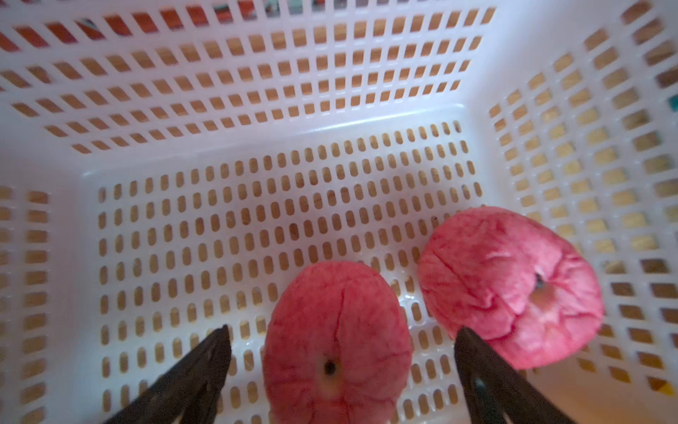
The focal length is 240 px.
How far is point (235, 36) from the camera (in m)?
0.111
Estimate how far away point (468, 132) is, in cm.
18.1
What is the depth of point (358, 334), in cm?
8.7
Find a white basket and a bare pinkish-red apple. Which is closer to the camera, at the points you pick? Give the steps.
White basket: at (215, 155), depth ≈ 16.2 cm
Bare pinkish-red apple: at (337, 349), depth ≈ 8.8 cm
Comparison: 8.8 < 16.2
Answer: bare pinkish-red apple
